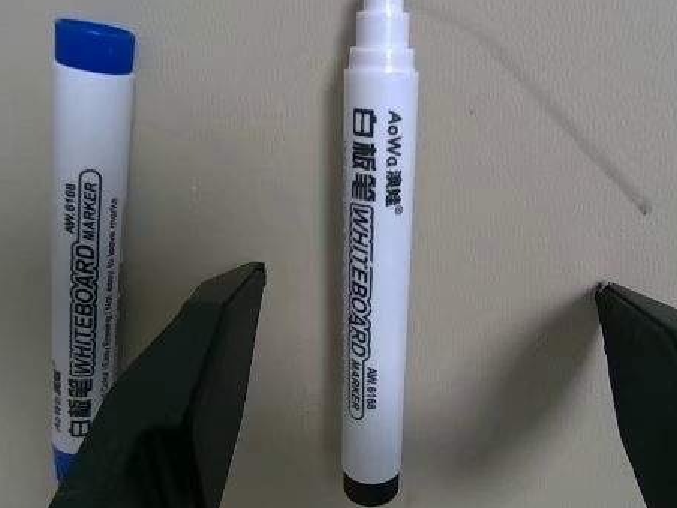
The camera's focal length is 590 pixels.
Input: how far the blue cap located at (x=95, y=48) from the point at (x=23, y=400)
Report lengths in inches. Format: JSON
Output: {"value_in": 3.8}
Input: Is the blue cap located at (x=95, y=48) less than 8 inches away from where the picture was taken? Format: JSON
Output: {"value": true}
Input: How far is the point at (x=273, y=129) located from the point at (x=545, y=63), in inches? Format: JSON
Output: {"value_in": 2.2}
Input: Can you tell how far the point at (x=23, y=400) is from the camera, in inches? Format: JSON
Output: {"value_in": 6.2}
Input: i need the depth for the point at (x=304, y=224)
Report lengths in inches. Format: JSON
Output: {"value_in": 5.1}
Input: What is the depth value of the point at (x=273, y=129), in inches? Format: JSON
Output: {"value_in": 4.9}
